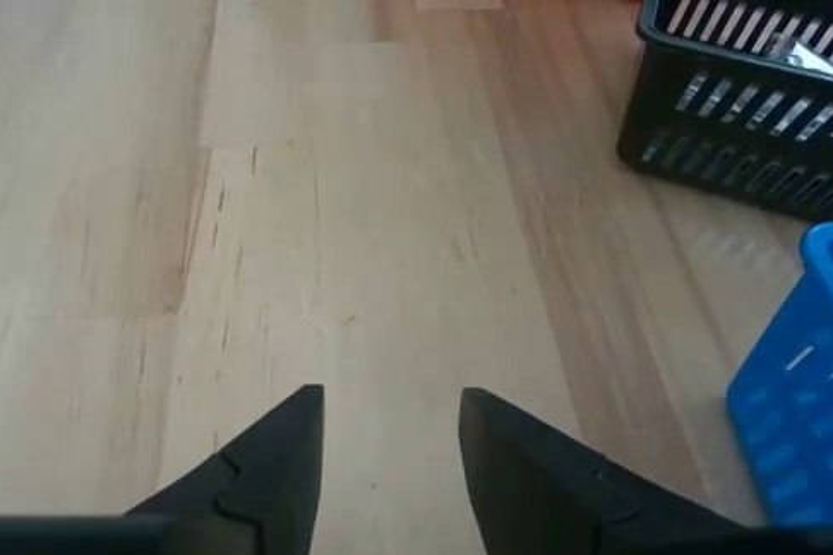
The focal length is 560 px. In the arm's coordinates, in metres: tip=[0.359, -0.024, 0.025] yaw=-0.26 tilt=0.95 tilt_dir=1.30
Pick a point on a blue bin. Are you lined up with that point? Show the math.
Blue bin: at (818, 384)
Where the gripper would land if lowered vertically: (391, 470)
Gap right in the picture ≈ 0.081 m
Gap up in the picture ≈ 0.003 m
Picture right, in the arm's axes = (cos(yaw), sin(yaw)) = (cos(-0.26), sin(-0.26)) = (0.966, -0.257)
Picture up, in the arm's axes = (-sin(yaw), cos(yaw)) = (0.257, 0.966)
Move = gap right * picture right + gap up * picture up = 0.081 * (0.966, -0.257) + 0.003 * (0.257, 0.966) = (0.079, -0.018) m
Target = tip + move = (0.359, -0.024) + (0.079, -0.018) = (0.438, -0.042) m
Distance to move = sqrt(0.079^2 + (-0.018)^2) = 0.081 m
Lined up (within 0.02 m)? 0.081 >= 0.02, so no
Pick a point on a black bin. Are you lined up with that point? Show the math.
Black bin: at (775, 134)
Where the gripper would land if lowered vertically: (391, 470)
Gap right in the picture ≈ 0.116 m
Gap up in the picture ≈ 0.090 m
Picture right, in the arm's axes = (cos(yaw), sin(yaw)) = (cos(-0.26), sin(-0.26)) = (0.966, -0.257)
Picture up, in the arm's axes = (-sin(yaw), cos(yaw)) = (0.257, 0.966)
Move = gap right * picture right + gap up * picture up = 0.116 * (0.966, -0.257) + 0.090 * (0.257, 0.966) = (0.135, 0.057) m
Target = tip + move = (0.359, -0.024) + (0.135, 0.057) = (0.494, 0.033) m
Distance to move = sqrt(0.135^2 + 0.057^2) = 0.147 m
Lined up (within 0.02 m)? 0.147 >= 0.02, so no
